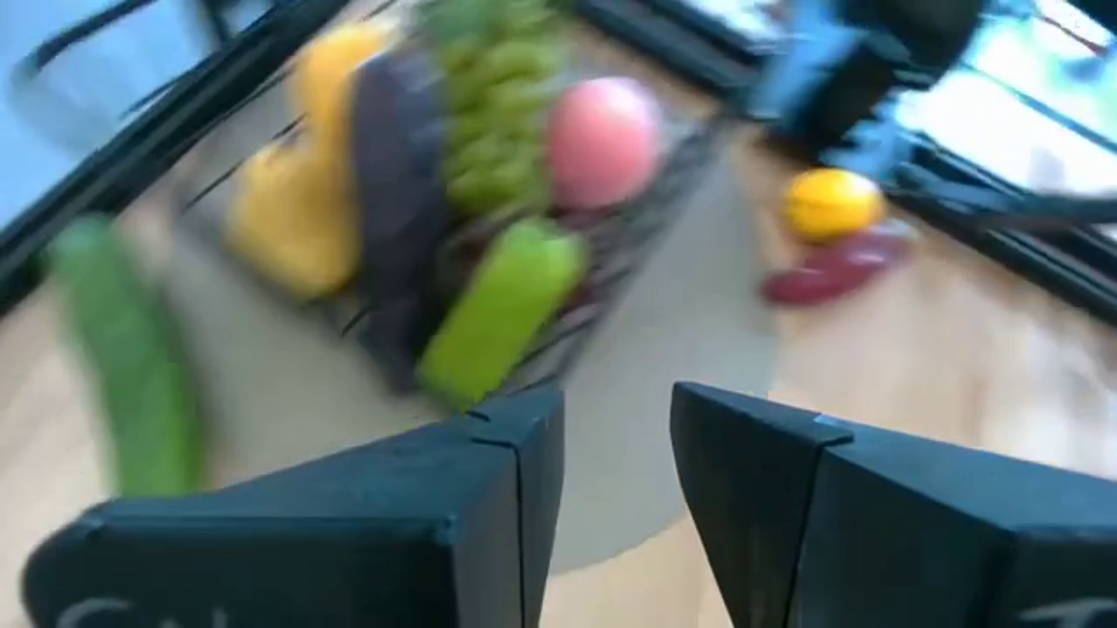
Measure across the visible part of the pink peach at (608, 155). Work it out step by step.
Actual span ≈ 7.5 cm
Endpoints: (597, 79), (615, 203)
Span in the image = √((615 − 597)² + (203 − 79)²) = 125 px
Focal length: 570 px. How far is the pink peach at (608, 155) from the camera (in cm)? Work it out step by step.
Depth = focal length × actual span ÷ span in the image = 570 × 7.5 ÷ 125 = 34.2 cm
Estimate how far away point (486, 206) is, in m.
0.316
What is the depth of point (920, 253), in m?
0.478
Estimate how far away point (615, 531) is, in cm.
31.5
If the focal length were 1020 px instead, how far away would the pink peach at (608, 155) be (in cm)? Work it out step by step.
Depth = focal length × actual span ÷ span in the image = 1020 × 7.5 ÷ 125 = 61.2 cm
